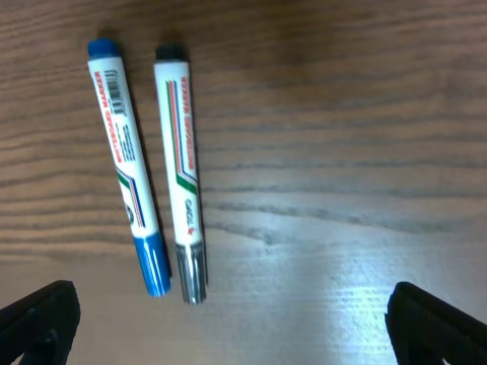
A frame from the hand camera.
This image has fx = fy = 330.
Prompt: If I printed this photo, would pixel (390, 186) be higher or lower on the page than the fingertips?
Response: higher

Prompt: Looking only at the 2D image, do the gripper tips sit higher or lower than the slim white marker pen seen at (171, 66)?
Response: lower

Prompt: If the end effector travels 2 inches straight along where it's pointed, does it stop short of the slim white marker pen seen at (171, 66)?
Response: yep

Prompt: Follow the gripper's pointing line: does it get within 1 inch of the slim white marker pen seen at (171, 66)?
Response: nope

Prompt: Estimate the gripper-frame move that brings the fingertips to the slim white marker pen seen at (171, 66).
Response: left 1.0 inches, up 2.1 inches and forward 3.3 inches

